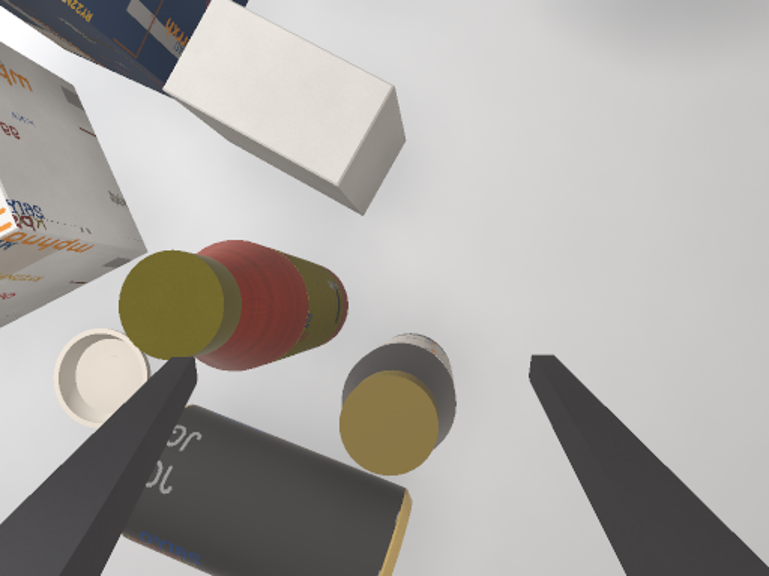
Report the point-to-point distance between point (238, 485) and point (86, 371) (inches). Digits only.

5

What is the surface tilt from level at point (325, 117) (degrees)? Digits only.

0

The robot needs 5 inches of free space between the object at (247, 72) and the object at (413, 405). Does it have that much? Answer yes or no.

No.

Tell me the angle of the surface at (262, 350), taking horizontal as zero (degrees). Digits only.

71

